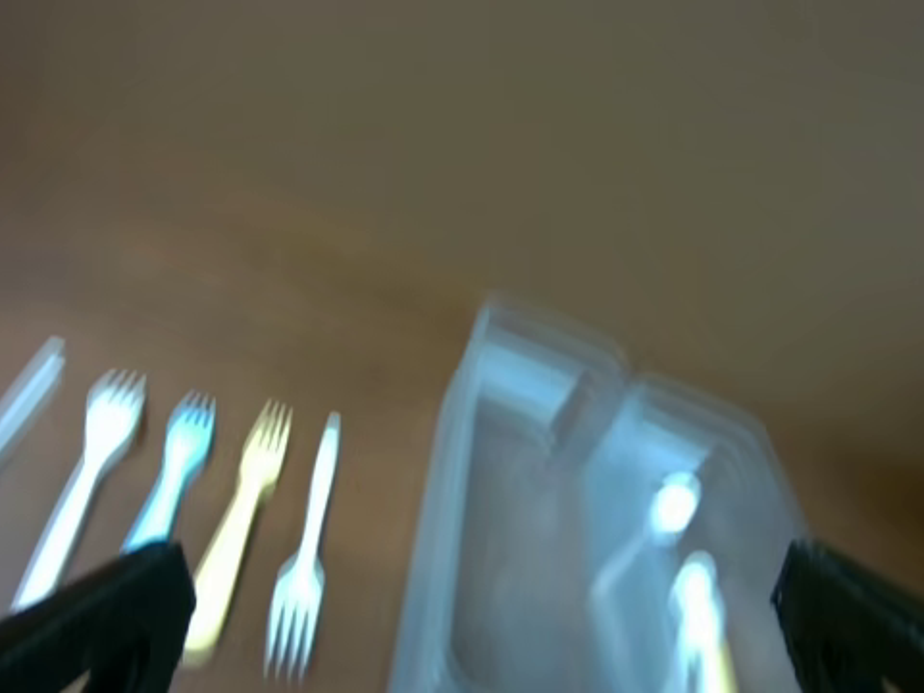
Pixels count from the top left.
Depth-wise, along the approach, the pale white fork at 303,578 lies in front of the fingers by 20 centimeters.
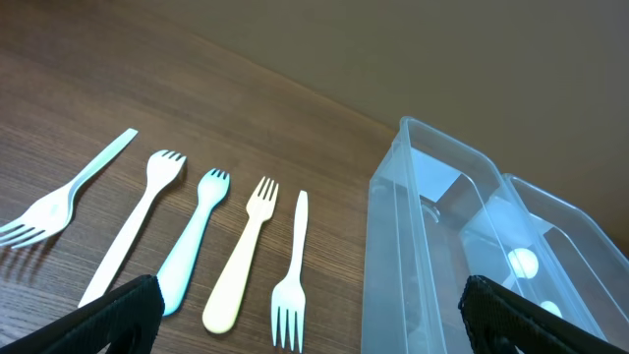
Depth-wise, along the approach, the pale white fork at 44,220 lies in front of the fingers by 11 centimeters.
